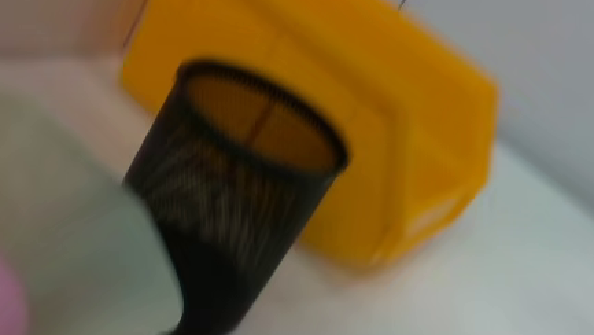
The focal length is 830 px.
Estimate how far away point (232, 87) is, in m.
0.377
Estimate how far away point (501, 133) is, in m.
0.882
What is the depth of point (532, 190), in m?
0.772
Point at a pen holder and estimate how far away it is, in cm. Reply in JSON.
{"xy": [236, 164], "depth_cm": 32.6}
